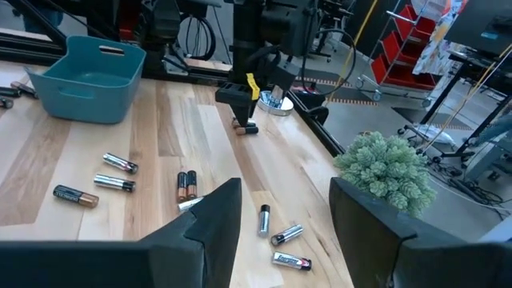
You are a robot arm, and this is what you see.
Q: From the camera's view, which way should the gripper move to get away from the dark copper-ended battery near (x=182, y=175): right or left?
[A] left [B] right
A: [B] right
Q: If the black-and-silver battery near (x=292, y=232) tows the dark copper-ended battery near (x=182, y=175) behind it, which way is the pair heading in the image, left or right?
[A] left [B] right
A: [B] right
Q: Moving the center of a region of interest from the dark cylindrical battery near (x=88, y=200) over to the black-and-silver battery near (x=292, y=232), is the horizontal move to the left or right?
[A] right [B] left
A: [A] right
